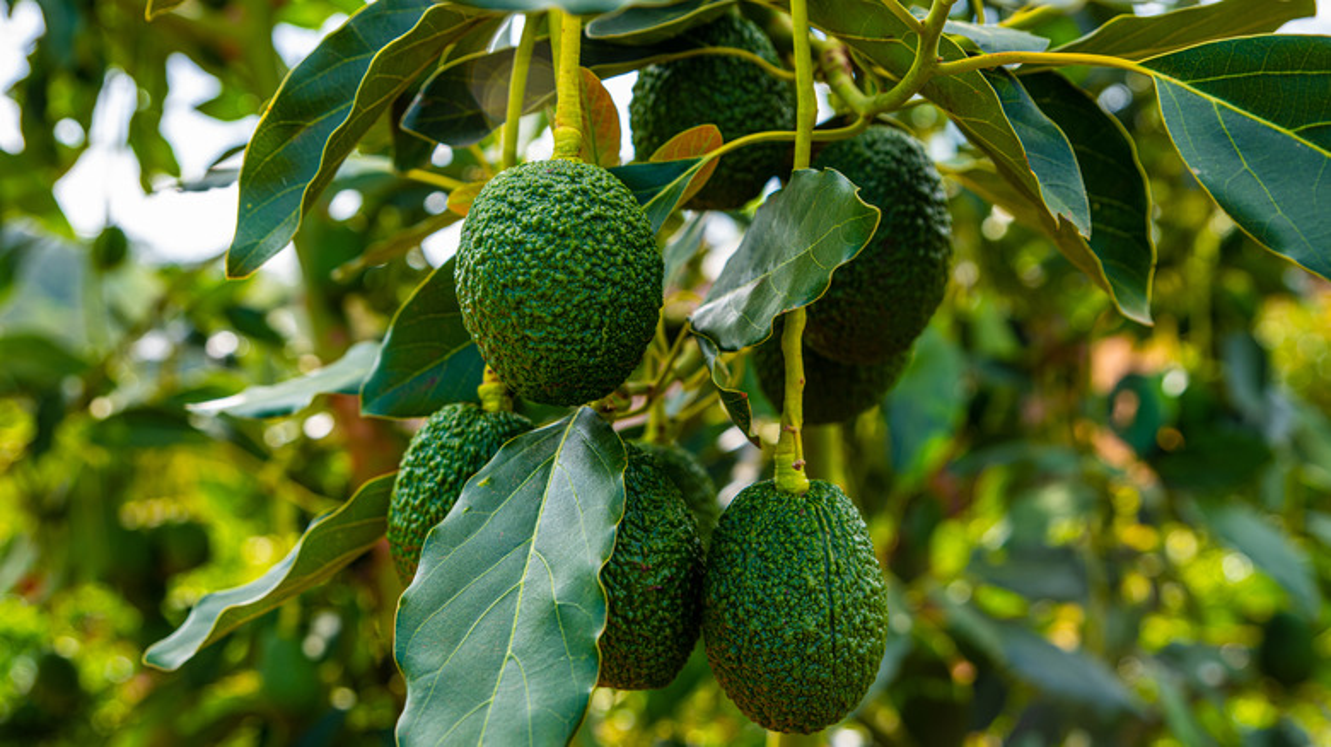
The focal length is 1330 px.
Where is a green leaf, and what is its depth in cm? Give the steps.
Position in the image: (1104, 191)
Edge pixels: (1057, 74), (1149, 321)
Size in the image = √((1149 − 1057)² + (321 − 74)²) = 264 px
Physical size ≈ 12.0 cm
Depth = focal length × physical size ÷ size in the image = 1330 × 12.0 ÷ 264 = 60.5 cm
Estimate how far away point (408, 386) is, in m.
0.599
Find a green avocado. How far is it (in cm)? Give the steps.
Position in the image: (794, 606)
Edge pixels: (789, 493), (801, 732)
Size in the image = √((801 − 789)² + (732 − 493)²) = 239 px
Physical size ≈ 9.1 cm
Depth = focal length × physical size ÷ size in the image = 1330 × 9.1 ÷ 239 = 50.6 cm
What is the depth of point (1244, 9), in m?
0.571
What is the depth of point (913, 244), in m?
0.610
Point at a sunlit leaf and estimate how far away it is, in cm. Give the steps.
Position in the image: (284, 575)
Edge pixels: (151, 665), (391, 493)
Size in the image = √((391 − 151)² + (665 − 493)²) = 295 px
Physical size ≈ 12.7 cm
Depth = focal length × physical size ÷ size in the image = 1330 × 12.7 ÷ 295 = 57.3 cm
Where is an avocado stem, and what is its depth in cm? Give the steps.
Position in the image: (567, 86)
Edge pixels: (567, 14), (569, 159)
Size in the image = √((569 − 567)² + (159 − 14)²) = 145 px
Physical size ≈ 5.7 cm
Depth = focal length × physical size ÷ size in the image = 1330 × 5.7 ÷ 145 = 52.3 cm
